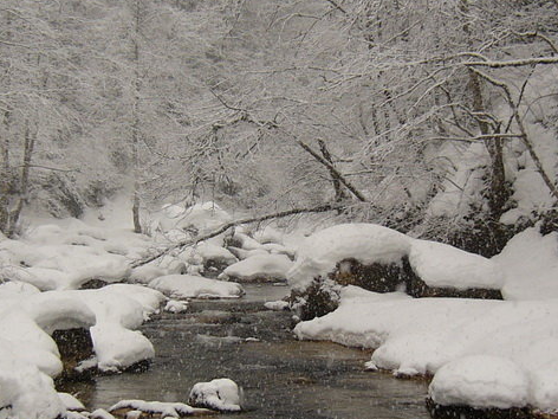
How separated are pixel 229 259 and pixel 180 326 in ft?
38.7

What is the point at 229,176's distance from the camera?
55.4 ft

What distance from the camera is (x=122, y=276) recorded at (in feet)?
68.2

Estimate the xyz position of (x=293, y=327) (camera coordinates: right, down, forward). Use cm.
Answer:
(30, 253, 1610)

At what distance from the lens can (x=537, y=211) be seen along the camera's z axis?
695 inches

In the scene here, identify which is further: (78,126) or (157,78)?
(157,78)

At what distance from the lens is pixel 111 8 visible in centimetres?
2768

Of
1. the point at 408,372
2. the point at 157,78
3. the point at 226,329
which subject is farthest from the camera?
the point at 157,78

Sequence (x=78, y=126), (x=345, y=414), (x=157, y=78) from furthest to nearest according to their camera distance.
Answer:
1. (x=157, y=78)
2. (x=78, y=126)
3. (x=345, y=414)

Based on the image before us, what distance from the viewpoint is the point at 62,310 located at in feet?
37.3

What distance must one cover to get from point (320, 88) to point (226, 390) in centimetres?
678

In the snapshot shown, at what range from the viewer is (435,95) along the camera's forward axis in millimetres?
17177

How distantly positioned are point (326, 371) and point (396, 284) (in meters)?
4.50

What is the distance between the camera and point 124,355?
11.9m

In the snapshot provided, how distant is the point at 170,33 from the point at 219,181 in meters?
14.7

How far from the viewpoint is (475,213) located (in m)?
19.1

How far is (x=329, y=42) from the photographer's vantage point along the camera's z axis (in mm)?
17999

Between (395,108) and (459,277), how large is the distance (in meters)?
4.05

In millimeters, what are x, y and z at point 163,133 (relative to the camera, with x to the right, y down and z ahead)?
(-3710, -2420, 24163)

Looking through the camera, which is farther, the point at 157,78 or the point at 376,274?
the point at 157,78

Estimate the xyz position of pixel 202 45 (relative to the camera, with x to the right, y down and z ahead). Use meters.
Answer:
(-2.78, -5.87, 27.45)

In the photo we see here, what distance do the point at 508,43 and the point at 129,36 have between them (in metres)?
16.0

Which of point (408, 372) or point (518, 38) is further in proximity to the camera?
point (518, 38)
